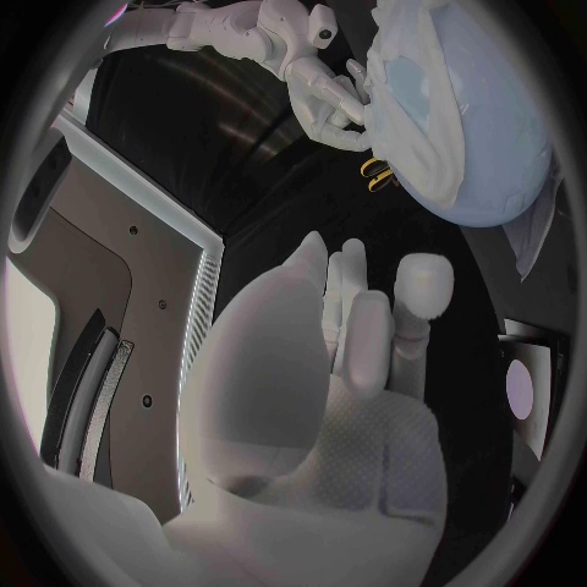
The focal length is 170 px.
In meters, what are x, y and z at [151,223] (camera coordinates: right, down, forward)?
(-1.222, -0.490, 1.046)

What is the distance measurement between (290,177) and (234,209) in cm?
67.7

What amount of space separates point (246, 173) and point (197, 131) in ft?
1.55

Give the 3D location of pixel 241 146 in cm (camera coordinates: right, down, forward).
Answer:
(-39.2, -87.3, 99.6)

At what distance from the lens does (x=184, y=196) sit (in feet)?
4.21

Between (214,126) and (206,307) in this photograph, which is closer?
(214,126)

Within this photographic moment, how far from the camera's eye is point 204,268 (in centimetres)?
145.5

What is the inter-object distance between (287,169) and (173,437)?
183.2 centimetres

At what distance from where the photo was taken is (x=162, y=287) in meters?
1.09

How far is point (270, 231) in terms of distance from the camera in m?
1.09

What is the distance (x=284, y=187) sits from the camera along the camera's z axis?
1099 millimetres

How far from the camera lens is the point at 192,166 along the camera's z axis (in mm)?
1064

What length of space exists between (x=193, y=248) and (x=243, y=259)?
600mm

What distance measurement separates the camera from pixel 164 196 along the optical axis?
117.0 cm

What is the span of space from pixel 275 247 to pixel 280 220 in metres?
0.16

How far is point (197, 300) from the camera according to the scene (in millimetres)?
1318

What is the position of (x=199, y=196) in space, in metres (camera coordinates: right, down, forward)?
(-0.892, -0.744, 1.308)

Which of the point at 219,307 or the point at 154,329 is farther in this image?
the point at 219,307

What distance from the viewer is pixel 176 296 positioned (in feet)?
3.90

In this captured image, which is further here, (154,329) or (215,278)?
(215,278)

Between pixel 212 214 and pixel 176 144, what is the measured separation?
0.67m
